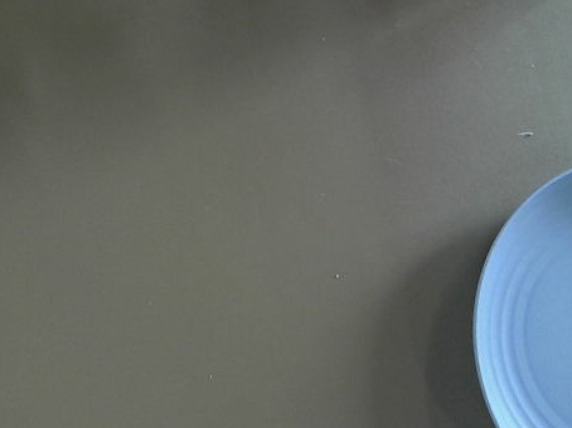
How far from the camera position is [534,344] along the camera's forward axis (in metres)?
0.36

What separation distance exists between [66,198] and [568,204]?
30.9 cm

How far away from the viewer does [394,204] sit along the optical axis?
1.210ft

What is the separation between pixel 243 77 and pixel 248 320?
0.496 feet

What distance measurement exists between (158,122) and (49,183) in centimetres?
7.2

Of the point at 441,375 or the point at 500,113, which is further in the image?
the point at 500,113

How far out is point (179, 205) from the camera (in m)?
0.35

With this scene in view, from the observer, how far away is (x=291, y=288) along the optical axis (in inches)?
13.76

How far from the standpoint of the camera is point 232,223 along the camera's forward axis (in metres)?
0.35

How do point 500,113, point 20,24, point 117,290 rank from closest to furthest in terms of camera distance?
point 117,290
point 20,24
point 500,113

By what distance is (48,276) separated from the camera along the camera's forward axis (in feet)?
1.09

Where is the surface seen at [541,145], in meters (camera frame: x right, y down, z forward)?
(0.170, -0.046, 0.391)

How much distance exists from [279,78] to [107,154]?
115 millimetres

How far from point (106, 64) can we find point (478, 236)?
254mm

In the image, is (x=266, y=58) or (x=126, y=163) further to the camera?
(x=266, y=58)

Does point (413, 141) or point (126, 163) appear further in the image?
point (413, 141)

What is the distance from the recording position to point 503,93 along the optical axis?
39.4 centimetres

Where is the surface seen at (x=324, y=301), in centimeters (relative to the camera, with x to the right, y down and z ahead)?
(2.3, 5.3, 35.0)

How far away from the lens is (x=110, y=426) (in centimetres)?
32.1

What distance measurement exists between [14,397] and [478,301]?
0.872 feet

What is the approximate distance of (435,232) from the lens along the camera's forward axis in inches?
14.52

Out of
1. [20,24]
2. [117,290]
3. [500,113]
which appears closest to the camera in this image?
[117,290]

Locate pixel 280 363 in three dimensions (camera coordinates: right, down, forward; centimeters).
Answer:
(-0.3, 8.8, 34.0)
